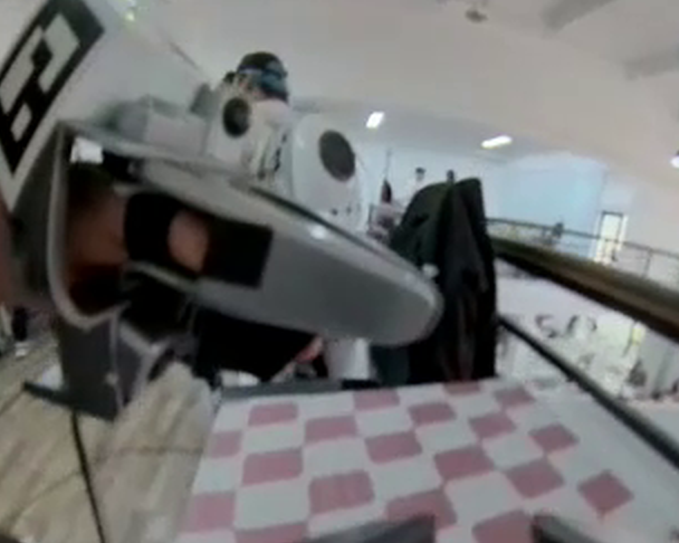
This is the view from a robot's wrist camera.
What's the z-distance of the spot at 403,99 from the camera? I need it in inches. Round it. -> 168
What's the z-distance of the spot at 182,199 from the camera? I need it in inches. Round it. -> 4
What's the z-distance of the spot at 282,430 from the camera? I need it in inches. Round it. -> 21
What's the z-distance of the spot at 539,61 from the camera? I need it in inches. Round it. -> 148
